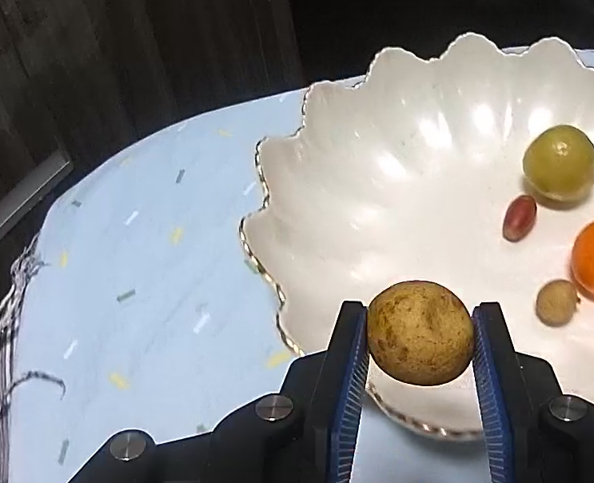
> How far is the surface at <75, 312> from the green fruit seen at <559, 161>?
32.7 cm.
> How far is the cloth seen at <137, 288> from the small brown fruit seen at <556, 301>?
25.6 cm.
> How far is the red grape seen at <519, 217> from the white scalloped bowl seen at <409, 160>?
9.0 cm.
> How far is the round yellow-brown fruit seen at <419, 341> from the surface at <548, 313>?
15.4 cm.
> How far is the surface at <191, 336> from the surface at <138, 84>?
43.8 cm.
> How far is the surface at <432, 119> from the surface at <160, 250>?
21.3 cm.
